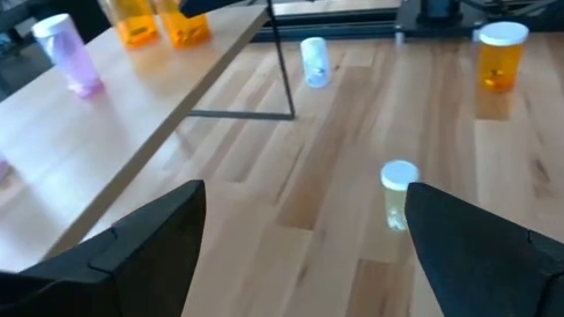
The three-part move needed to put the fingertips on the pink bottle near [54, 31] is 17.8 cm to the left, 3.3 cm up and 18.9 cm forward.
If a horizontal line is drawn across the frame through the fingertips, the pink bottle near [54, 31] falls above it.
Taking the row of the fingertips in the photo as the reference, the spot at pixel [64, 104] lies above it.
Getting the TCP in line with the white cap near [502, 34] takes 23.1 cm to the right and 2.1 cm up.
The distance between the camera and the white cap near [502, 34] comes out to 40.4 cm.
